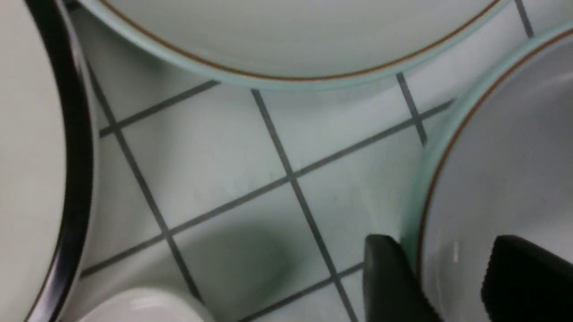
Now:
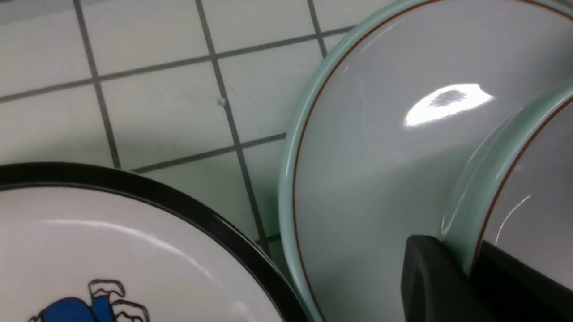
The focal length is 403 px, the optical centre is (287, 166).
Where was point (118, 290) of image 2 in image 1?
out of view
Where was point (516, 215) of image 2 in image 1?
out of view
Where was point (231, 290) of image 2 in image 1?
out of view
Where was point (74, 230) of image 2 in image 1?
out of view
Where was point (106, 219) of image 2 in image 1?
out of view
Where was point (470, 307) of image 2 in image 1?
on the gripper
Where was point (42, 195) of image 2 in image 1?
out of view
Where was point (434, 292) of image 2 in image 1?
on the gripper
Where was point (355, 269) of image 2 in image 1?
out of view
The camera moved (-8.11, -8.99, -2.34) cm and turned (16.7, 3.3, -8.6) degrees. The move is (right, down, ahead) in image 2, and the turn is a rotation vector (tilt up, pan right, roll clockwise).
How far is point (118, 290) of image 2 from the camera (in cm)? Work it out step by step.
Match in image 1: out of view, so can't triangulate
Estimated depth ≈ 14.0 cm
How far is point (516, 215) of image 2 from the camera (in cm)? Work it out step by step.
Match in image 1: out of view, so can't triangulate
Estimated depth ≈ 15.8 cm
